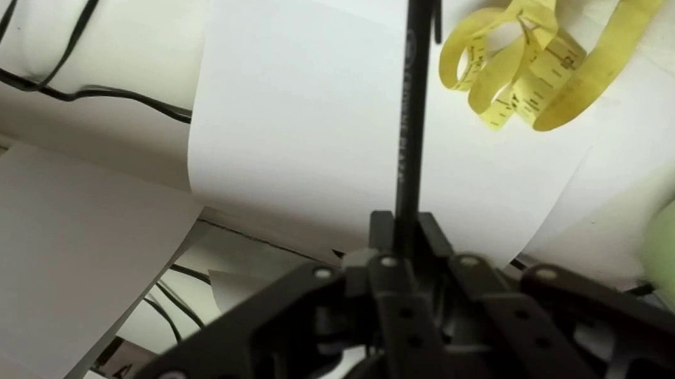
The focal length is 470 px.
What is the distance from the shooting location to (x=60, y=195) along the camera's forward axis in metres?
0.491

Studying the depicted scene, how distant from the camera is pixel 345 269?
0.133 metres

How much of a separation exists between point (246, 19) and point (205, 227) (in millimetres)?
241

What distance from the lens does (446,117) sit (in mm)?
319

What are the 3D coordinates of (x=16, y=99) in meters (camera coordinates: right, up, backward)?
(-0.358, 0.100, -0.504)

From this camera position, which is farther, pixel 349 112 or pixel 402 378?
pixel 349 112

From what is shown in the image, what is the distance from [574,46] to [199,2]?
25.3 cm

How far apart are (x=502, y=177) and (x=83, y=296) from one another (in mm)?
364

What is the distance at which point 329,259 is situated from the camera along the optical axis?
18.09 inches

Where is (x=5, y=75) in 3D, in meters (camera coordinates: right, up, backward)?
(-0.346, 0.119, -0.471)

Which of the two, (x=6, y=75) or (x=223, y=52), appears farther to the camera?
(x=6, y=75)

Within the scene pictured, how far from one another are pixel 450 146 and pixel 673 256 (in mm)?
147

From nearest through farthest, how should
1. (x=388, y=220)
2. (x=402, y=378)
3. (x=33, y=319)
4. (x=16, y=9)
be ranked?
(x=402, y=378), (x=388, y=220), (x=33, y=319), (x=16, y=9)

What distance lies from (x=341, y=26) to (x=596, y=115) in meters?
0.167

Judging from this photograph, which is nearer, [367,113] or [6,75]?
[367,113]

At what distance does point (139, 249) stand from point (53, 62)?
0.657ft

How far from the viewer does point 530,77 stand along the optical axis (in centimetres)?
23.6

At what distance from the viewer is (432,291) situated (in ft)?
0.460

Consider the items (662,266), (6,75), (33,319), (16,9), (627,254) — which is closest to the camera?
(662,266)

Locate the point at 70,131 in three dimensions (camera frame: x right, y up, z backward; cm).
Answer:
(-29.5, 6.4, -50.4)

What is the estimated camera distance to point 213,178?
1.375 feet

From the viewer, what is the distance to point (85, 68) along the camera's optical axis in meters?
0.432

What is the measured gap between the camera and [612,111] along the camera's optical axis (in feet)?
0.932
